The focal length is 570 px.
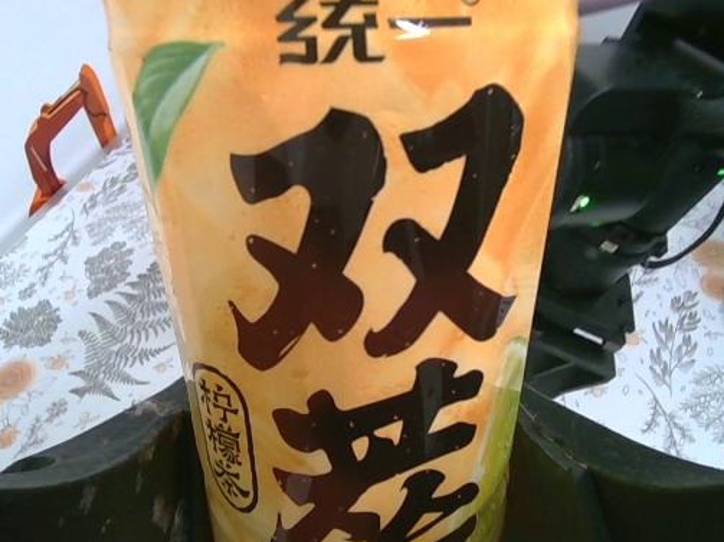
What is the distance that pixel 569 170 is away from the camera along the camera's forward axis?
199 mm

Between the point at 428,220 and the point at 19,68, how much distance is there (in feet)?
2.33

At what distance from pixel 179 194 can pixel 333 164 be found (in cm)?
1.8

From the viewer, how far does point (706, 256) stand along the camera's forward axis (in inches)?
21.08

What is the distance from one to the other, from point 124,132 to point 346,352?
31.02 inches

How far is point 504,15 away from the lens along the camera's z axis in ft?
0.18

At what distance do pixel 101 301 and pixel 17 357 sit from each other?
0.291 feet

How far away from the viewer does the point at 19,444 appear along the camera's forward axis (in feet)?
1.50

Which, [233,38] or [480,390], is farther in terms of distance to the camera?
[480,390]

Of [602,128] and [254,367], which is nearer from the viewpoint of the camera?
[254,367]

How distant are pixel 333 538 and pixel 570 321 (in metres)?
0.26

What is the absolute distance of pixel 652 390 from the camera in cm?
45.3

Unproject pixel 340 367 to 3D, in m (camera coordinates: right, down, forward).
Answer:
(-0.003, 0.011, 0.065)

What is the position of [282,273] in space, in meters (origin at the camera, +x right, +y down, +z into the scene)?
(-0.009, 0.000, 0.061)

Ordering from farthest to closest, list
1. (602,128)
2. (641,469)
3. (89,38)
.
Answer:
(89,38), (602,128), (641,469)

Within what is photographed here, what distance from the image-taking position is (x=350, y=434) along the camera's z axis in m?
0.07

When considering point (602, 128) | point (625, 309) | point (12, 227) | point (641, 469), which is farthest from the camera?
point (12, 227)

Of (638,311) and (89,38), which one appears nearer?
(638,311)

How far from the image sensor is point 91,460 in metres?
0.07

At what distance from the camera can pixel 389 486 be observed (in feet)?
0.24

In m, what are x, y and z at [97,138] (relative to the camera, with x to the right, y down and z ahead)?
(-0.348, -0.174, 0.735)

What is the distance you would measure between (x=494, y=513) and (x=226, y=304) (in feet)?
0.19

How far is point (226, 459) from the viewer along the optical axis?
7.8cm
